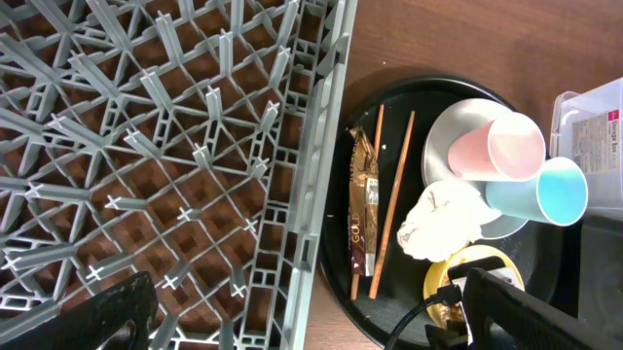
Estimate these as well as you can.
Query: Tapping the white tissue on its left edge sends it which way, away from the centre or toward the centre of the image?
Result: Away from the centre.
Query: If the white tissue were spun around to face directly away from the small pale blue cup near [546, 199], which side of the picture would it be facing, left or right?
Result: Left.
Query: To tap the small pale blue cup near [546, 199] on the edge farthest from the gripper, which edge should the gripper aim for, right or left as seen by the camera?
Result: Right.
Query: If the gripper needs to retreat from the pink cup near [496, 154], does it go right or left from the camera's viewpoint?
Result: Left.
